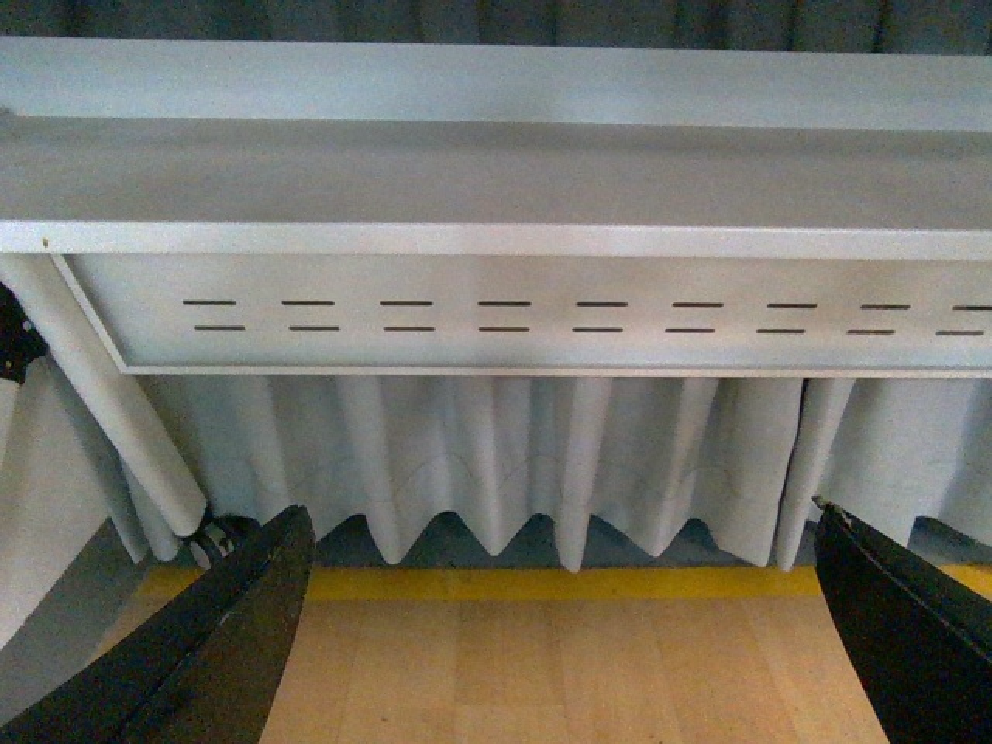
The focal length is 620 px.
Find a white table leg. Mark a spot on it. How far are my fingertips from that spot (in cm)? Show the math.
Where the fingertips would meet: pixel (549, 511), depth ≈ 10.2 cm
White table leg: pixel (109, 396), depth ≈ 57.3 cm
Forward = object depth − fingertip depth = 57.3 − 10.2 = 47.1 cm
Right of the fingertips ≈ -36.9 cm
Down from the fingertips ≈ -0.7 cm
Straight-line distance = √(forward² + right² + down²) = √(47.1² + (-36.9)² + (-0.7)²) = 59.8 cm
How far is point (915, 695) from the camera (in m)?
0.08
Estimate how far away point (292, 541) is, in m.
0.09
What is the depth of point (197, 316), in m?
0.53
